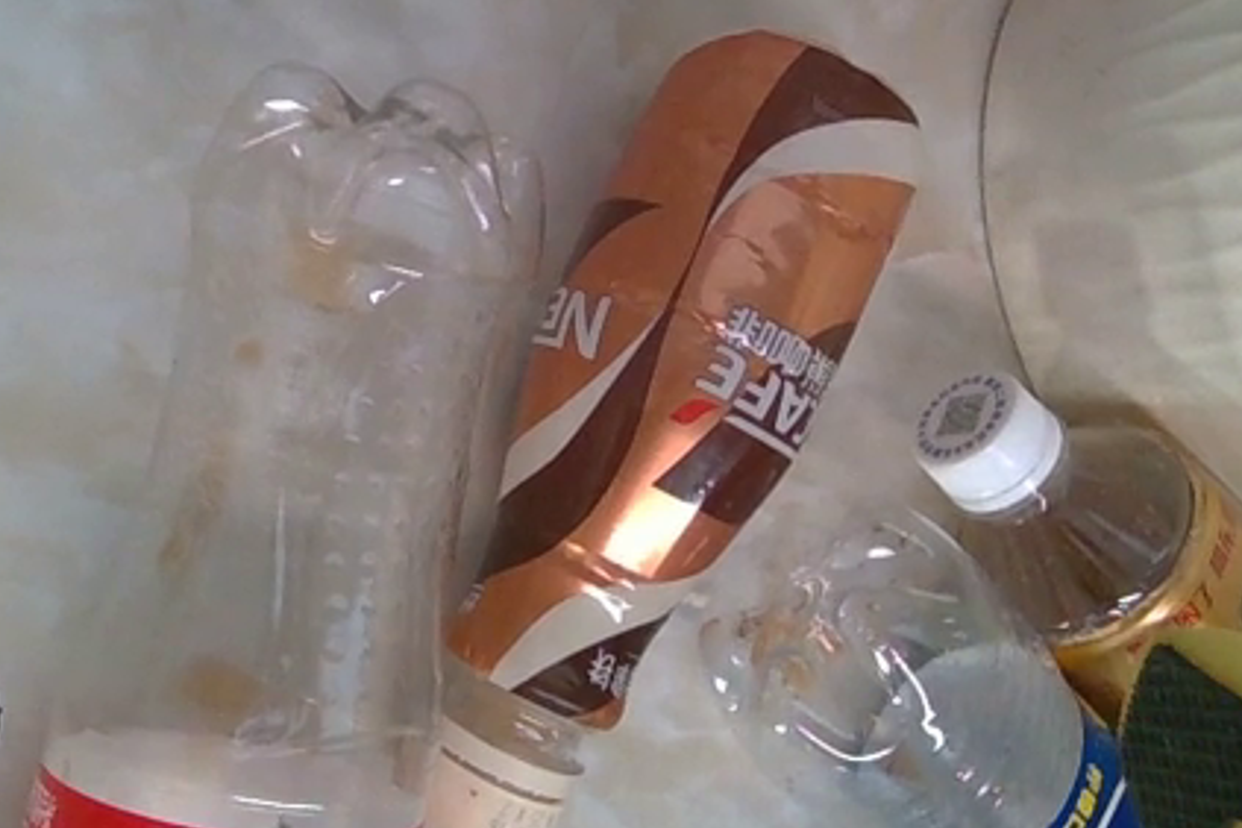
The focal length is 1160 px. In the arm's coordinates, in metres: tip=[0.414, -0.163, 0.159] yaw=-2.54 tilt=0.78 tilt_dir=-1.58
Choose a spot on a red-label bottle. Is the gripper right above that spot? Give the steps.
Red-label bottle: pixel (300, 483)
Going straight down, the gripper lands at: (247, 566)
Error right in the image ~ 0.008 m
Error up in the image ~ 0.012 m
Image right, in the arm's axes = (cos(yaw), sin(yaw)) = (cos(-2.54), sin(-2.54)) = (-0.824, -0.566)
Image up, in the arm's axes = (-sin(yaw), cos(yaw)) = (0.566, -0.824)
Move = error right * image right + error up * image up = 0.008 * (-0.824, -0.566) + 0.012 * (0.566, -0.824) = (0.000, -0.014) m
New position = tip + move = (0.414, -0.163) + (0.000, -0.014) = (0.414, -0.177) m
Distance to move = sqrt(0.000**2 + (-0.014)**2) = 0.014 m
Lined up (within 0.02 m)? 0.014 < 0.02, so yes
